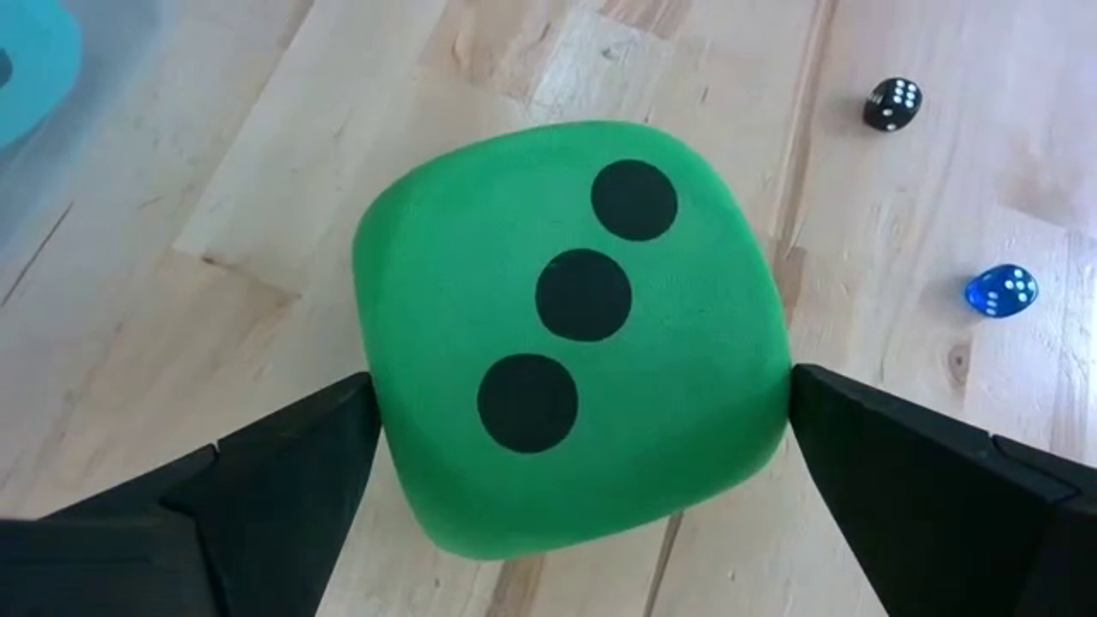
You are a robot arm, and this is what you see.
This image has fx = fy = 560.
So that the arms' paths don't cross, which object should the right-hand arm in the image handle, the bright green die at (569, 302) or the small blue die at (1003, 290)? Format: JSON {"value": "the small blue die"}
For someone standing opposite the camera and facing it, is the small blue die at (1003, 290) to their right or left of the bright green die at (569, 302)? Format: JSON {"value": "left"}
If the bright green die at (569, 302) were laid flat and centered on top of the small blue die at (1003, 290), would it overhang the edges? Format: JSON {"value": "yes"}
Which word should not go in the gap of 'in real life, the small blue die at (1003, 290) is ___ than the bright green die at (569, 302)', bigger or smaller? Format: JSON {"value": "bigger"}
